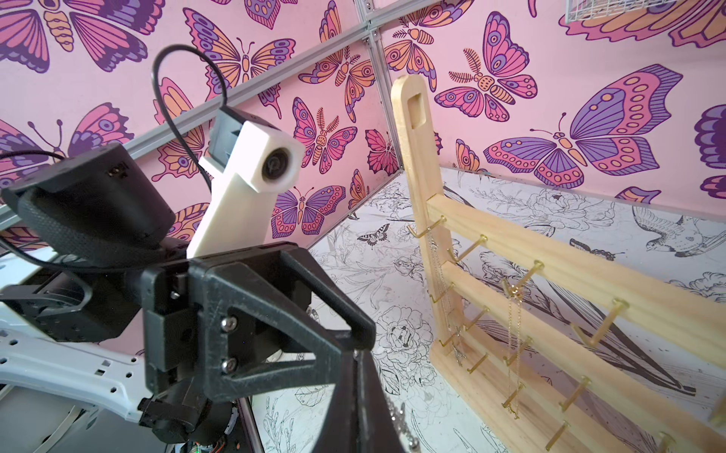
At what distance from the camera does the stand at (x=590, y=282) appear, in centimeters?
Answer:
Somewhere near 14.6 cm.
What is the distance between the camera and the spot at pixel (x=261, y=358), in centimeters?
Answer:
Roughly 14.8 cm from the viewpoint.
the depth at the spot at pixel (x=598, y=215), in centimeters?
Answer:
I'd say 47.1 cm.
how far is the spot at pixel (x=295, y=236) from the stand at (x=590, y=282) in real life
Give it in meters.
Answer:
I'd say 0.710 m.
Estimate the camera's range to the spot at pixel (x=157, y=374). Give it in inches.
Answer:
5.1 in.
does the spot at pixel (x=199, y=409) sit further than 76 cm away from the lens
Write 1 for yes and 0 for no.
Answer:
0
